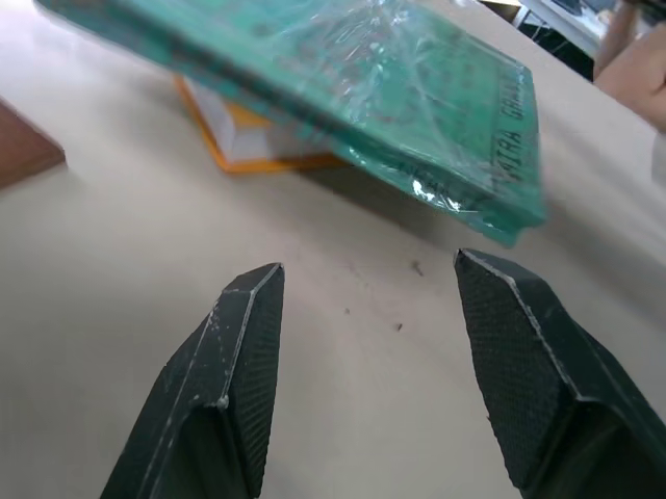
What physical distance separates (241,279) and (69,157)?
0.117 meters

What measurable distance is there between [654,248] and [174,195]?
14.24 inches

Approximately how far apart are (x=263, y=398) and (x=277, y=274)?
1.12 inches

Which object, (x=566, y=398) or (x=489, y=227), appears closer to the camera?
(x=566, y=398)

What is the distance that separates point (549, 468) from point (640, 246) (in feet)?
1.086

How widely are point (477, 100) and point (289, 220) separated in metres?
0.138

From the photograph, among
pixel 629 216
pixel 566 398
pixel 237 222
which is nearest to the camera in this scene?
pixel 566 398

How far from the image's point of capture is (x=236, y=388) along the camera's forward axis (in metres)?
0.063

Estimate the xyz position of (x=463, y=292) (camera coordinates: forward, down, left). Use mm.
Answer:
(99, 10, -32)

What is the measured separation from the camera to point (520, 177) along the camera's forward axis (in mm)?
205

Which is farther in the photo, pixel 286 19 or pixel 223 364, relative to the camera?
pixel 286 19

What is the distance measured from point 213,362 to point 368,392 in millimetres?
90

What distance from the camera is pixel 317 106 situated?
17.8cm

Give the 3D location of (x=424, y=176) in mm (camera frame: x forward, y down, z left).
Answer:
(191, -35, -42)

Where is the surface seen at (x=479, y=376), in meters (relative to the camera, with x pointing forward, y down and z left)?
(0.086, 0.026, -0.031)

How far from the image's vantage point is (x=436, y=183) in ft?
0.632

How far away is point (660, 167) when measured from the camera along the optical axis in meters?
0.464

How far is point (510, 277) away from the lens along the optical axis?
78 millimetres

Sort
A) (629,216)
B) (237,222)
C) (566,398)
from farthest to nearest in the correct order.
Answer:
(629,216), (237,222), (566,398)

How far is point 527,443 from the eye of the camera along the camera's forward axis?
6.7 cm

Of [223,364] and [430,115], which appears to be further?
[430,115]

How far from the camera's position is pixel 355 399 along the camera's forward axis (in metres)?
0.138

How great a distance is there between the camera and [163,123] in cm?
19.1
